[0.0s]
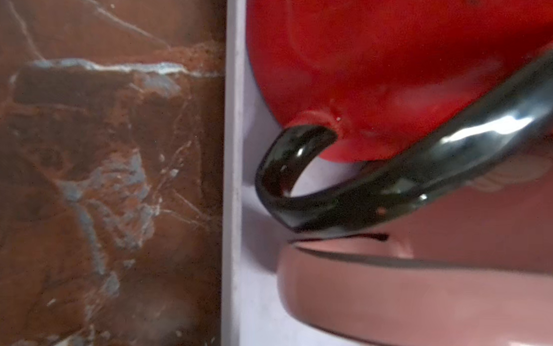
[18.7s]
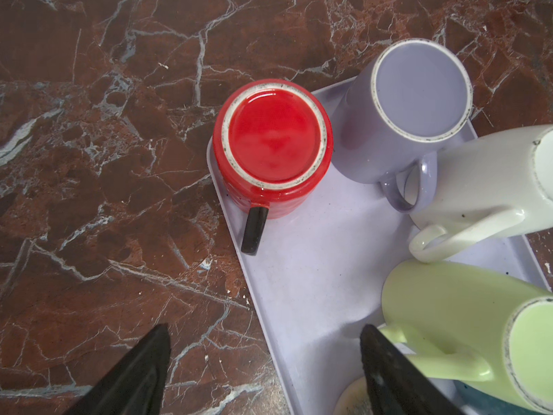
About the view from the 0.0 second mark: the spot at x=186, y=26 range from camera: 0.105 m.
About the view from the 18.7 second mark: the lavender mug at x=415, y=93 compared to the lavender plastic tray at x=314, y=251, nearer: The lavender mug.
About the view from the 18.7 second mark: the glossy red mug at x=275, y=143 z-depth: 0.155 m.
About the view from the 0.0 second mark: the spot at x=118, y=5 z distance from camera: 0.092 m.
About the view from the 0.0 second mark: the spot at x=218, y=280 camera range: 0.106 m.
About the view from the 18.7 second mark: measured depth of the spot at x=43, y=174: 0.222 m.
